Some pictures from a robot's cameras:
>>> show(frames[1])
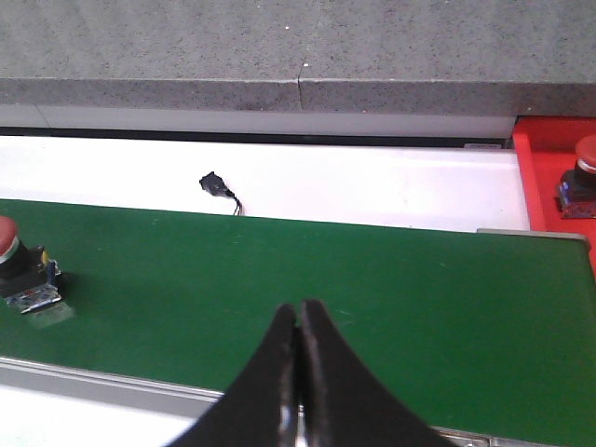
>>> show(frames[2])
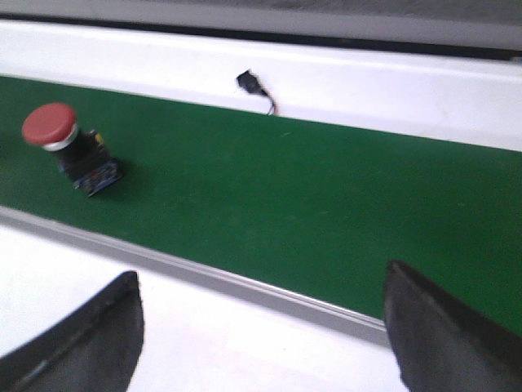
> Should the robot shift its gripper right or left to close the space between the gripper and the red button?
Left.
